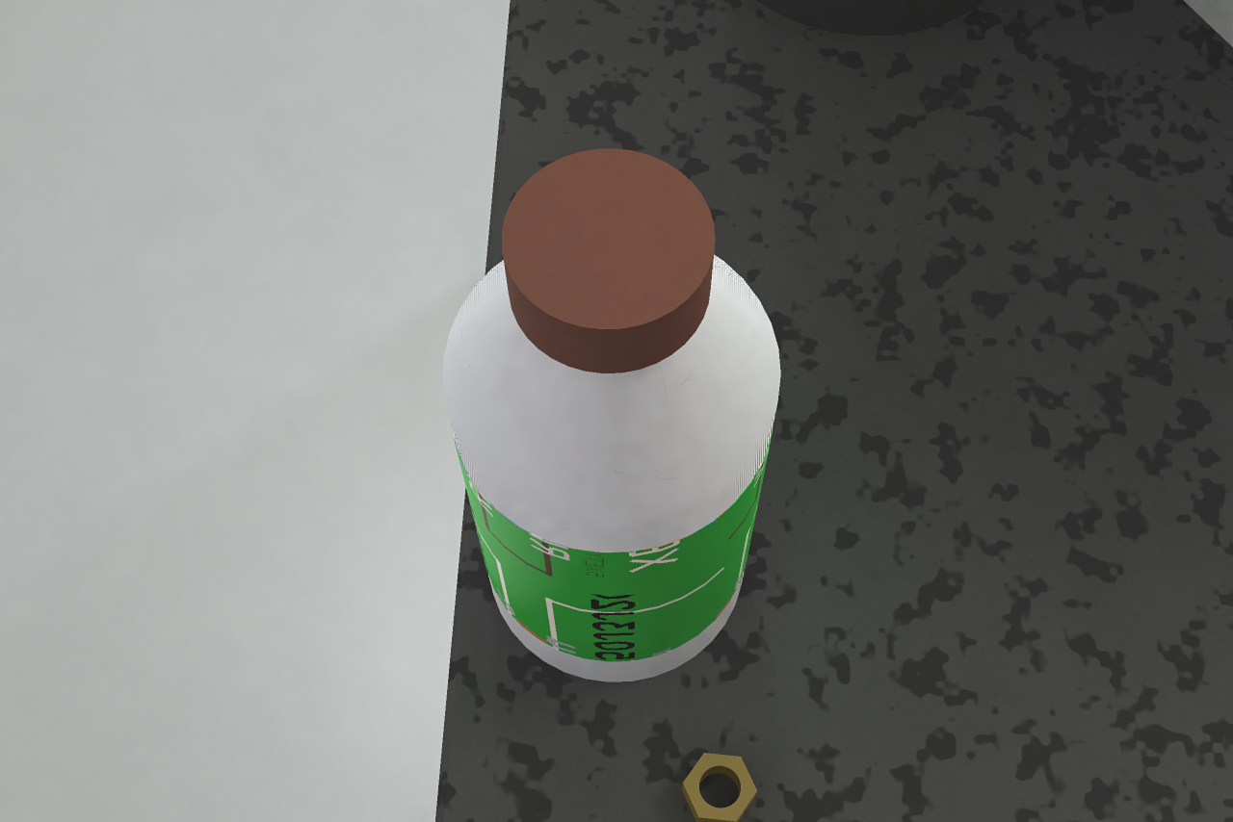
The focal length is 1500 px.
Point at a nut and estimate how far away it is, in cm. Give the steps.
Location: (728, 769)
Edge pixels: (682, 787), (755, 787)
Apparent size = 755 − 682 = 73 px
Physical size ≈ 1.5 cm
Depth = focal length × physical size ÷ apparent size = 1500 × 1.5 ÷ 73 = 30.8 cm
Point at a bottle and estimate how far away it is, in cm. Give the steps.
Location: (613, 417)
Edge pixels: (457, 454), (780, 373)
Apparent size = √((780 − 457)² + (454 − 373)²) = 333 px
Physical size ≈ 5.4 cm
Depth = focal length × physical size ÷ apparent size = 1500 × 5.4 ÷ 333 = 24.3 cm
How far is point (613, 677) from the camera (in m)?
0.310
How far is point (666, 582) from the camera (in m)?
0.262
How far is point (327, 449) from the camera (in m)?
1.232
